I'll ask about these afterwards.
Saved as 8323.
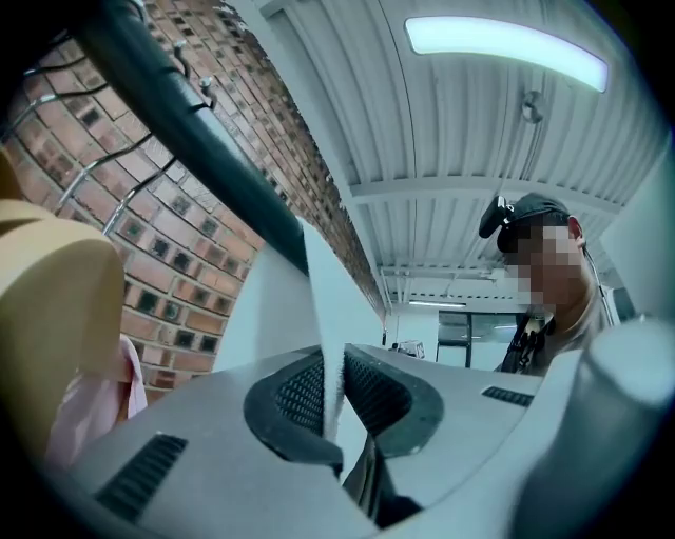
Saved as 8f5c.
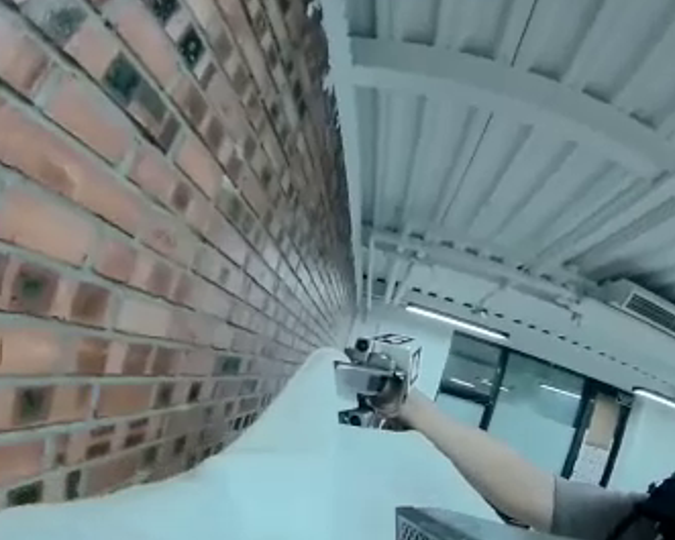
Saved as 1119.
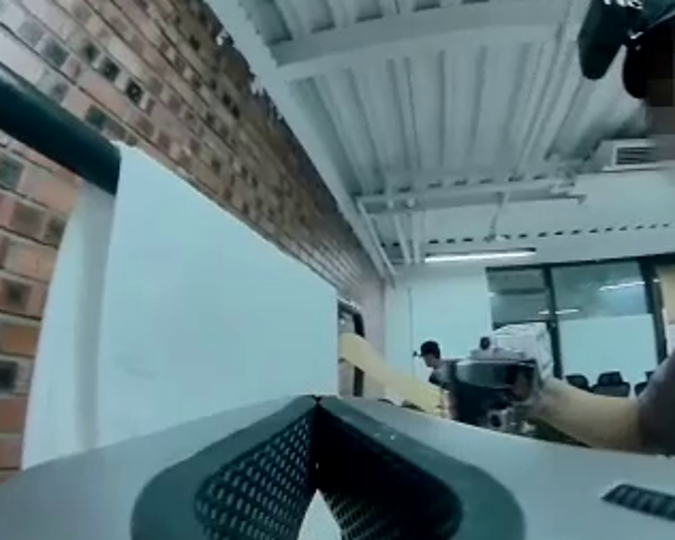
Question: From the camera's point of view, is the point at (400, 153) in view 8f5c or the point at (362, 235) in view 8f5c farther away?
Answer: the point at (362, 235) in view 8f5c

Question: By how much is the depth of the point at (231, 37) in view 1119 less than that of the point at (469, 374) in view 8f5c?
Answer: 3.39 m

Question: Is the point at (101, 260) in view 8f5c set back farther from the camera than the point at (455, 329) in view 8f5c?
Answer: no

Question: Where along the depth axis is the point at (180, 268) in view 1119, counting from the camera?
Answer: approx. 0.18 m

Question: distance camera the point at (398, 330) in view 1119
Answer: approx. 4.43 m

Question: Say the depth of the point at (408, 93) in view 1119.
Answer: approx. 1.81 m

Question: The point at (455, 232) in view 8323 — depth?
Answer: approx. 1.81 m

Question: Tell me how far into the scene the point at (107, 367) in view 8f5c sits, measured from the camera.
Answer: approx. 0.31 m

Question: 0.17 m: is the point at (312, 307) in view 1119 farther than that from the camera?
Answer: yes

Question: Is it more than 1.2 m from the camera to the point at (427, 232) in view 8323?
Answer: yes

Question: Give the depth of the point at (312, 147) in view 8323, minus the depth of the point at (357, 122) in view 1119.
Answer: -1.31 m

